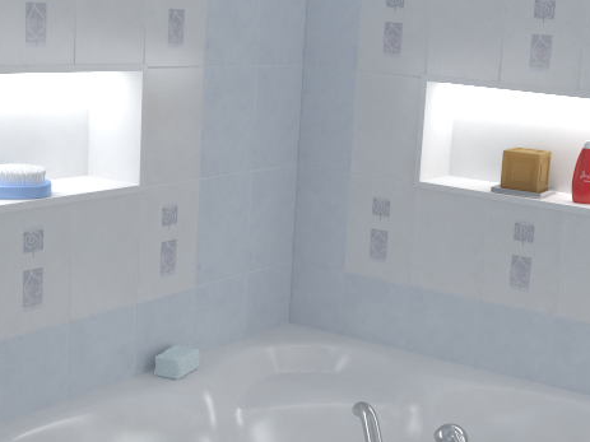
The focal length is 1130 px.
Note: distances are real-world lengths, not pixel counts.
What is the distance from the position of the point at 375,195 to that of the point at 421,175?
19 cm

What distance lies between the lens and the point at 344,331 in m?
3.79

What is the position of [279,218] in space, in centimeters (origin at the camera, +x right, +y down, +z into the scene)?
(-5, -1, 378)

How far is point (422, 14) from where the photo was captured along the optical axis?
3.47m

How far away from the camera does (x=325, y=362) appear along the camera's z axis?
12.1ft

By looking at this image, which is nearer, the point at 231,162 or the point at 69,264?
the point at 69,264

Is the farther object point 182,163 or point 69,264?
point 182,163

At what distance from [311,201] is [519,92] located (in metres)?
0.79

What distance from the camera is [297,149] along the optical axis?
3.80 metres

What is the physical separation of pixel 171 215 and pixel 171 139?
0.74 ft

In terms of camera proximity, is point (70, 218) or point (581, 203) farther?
point (581, 203)

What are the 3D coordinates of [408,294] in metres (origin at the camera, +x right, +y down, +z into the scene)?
(0.37, 0.24, 3.63)

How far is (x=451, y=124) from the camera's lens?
366cm

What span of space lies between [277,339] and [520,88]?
1147 millimetres

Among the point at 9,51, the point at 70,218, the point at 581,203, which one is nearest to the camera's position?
the point at 9,51

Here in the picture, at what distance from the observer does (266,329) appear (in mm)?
3820

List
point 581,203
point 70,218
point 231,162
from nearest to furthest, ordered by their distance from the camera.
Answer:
point 70,218 < point 581,203 < point 231,162

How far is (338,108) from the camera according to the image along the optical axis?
3.69m

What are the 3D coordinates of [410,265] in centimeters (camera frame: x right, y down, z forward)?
(37, 14, 361)

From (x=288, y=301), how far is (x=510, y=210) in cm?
90

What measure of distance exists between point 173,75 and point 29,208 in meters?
0.61

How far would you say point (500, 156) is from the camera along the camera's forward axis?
358 centimetres

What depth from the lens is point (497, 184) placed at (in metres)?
3.58
